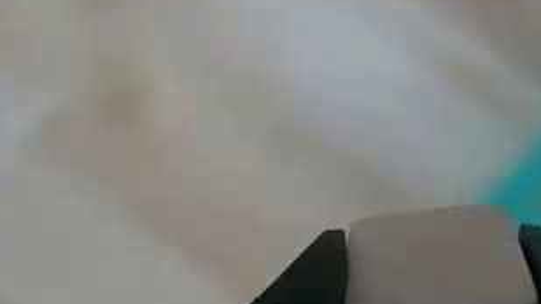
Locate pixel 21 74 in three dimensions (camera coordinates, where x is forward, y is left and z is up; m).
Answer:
(0.284, 0.114, 0.036)

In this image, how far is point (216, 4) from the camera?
0.852ft

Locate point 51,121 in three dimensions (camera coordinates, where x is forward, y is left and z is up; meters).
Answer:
(0.281, 0.100, 0.014)

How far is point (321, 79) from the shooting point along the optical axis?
0.813 feet

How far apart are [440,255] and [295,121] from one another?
16.6 centimetres

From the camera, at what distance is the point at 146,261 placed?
0.884 feet

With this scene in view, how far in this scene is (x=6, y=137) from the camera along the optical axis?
0.287 m

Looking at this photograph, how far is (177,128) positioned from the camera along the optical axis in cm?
26.5

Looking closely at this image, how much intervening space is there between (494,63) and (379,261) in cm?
16.7

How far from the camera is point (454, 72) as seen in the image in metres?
0.233

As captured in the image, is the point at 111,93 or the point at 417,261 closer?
the point at 417,261

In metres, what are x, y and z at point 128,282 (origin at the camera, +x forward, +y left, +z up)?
(0.272, 0.064, -0.060)

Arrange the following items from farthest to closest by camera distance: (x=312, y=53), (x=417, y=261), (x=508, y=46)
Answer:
(x=312, y=53) > (x=508, y=46) > (x=417, y=261)

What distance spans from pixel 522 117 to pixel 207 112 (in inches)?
5.42

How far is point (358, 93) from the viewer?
0.244m

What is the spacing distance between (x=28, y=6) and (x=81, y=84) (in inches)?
1.78

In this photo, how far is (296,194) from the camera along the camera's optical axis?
0.251 metres

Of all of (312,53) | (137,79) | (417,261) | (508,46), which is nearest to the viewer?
(417,261)

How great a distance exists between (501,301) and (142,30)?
22.5cm

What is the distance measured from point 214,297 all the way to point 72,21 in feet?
0.469

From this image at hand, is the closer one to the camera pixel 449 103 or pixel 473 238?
pixel 473 238

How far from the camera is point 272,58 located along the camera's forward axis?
25.3cm
